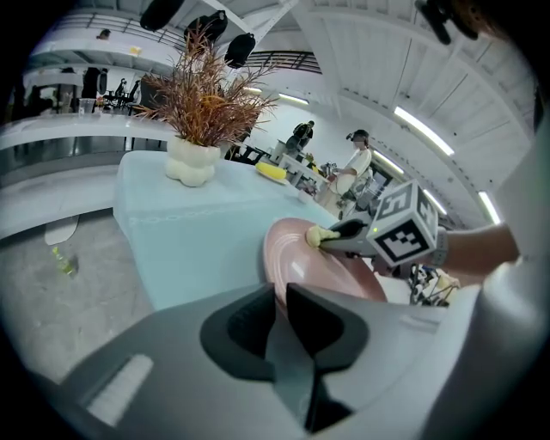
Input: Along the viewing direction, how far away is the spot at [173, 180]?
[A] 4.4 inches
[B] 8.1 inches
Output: B
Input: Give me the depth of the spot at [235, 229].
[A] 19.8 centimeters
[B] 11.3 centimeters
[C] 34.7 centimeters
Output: A
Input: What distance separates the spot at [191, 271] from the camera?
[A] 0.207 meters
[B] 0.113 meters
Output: B
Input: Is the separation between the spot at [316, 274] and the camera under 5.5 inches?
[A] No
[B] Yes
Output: A
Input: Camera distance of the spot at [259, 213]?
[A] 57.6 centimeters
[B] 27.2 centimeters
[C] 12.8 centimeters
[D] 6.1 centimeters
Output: B
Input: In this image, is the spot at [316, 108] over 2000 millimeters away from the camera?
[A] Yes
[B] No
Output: A
